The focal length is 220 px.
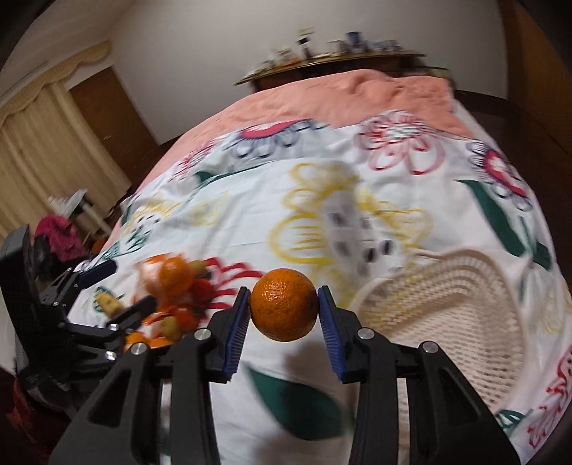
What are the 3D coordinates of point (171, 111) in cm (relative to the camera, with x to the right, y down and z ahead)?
(-180.3, -200.2, 276.9)

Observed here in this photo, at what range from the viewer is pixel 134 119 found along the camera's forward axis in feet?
8.770

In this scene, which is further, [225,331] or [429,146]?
[429,146]

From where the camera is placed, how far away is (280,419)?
4.28 inches

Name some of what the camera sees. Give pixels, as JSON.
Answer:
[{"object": "white mesh basket", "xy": [465, 322]}]

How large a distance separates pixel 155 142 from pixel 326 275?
4192 mm

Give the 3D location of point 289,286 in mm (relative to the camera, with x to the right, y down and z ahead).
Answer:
(3, 25, 110)

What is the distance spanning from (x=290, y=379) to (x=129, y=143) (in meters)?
3.918

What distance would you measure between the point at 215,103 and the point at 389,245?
322.2 cm

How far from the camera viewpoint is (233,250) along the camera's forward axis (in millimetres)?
233

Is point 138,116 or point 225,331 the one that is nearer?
point 225,331

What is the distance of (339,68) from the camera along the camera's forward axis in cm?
165.3

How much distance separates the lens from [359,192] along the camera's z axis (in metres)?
0.320

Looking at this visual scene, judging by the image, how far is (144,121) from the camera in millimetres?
2899

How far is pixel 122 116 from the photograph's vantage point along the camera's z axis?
2438mm

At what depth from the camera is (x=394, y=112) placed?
0.396 m

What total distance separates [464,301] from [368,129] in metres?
0.354

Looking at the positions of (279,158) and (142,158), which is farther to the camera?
(142,158)
